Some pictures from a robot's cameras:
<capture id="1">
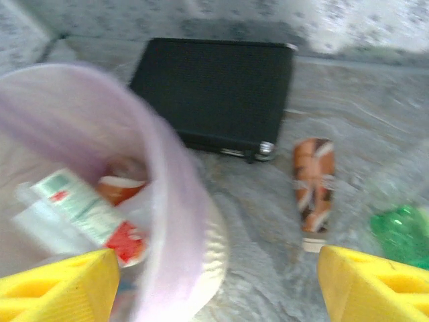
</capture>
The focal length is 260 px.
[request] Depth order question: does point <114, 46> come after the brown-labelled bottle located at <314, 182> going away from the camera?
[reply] yes
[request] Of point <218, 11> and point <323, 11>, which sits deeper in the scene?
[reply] point <218, 11>
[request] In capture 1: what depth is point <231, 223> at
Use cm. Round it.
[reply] 43
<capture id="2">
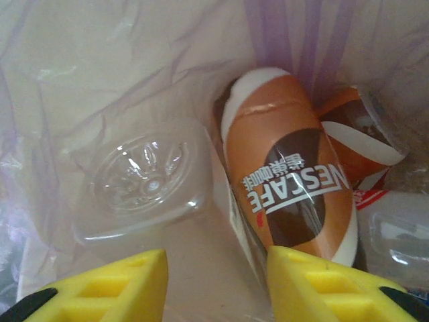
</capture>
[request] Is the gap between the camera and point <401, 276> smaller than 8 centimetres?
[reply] no
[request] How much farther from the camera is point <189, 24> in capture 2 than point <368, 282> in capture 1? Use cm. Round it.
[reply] 5
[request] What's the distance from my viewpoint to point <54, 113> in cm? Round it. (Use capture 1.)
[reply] 27
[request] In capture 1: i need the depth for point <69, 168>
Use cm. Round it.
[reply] 35
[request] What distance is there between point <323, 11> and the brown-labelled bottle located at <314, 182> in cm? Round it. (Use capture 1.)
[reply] 28
